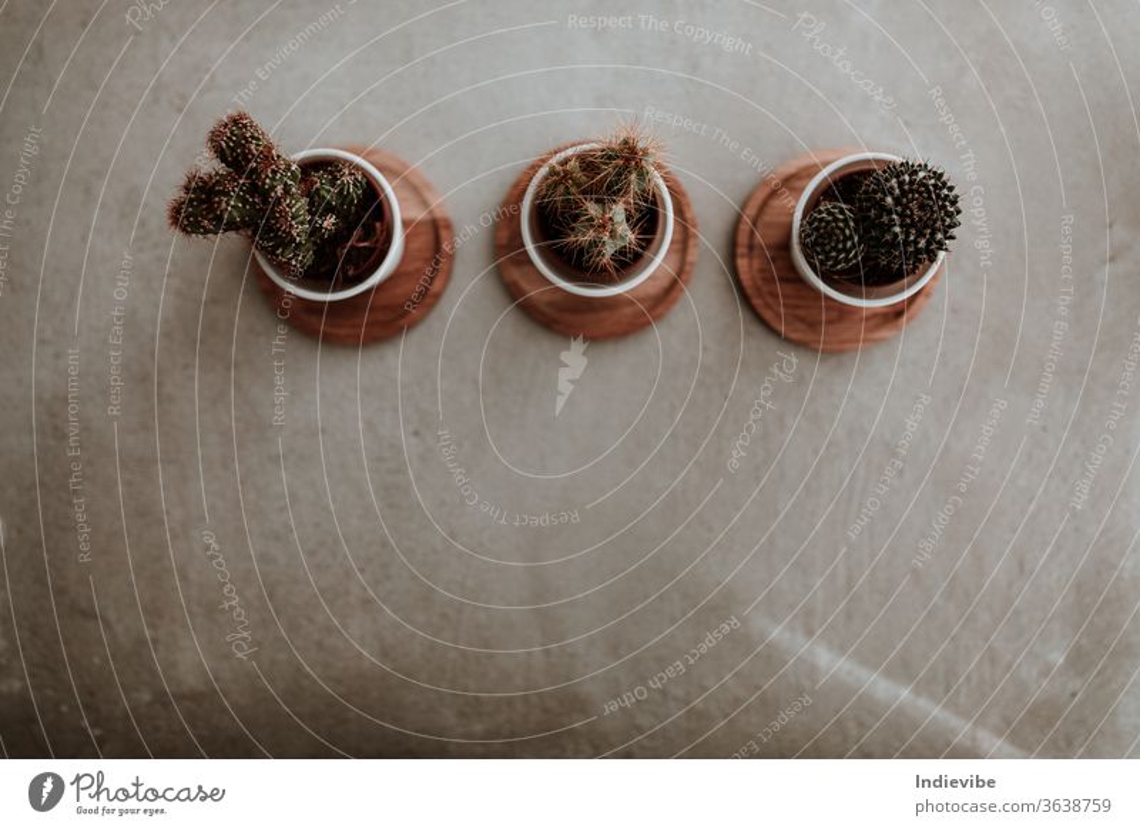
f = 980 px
Let me know the depth of the wooden coaster at pixel (788, 285).

47 cm.

Edge to edge, how wide is the wooden coaster at pixel (788, 285)?

9 cm.

So how far away from us is the potted plant at pixel (294, 212) in this picture?

40 cm.

The white ceramic pot at pixel (844, 287) — how wide is it in reality?

7 cm.

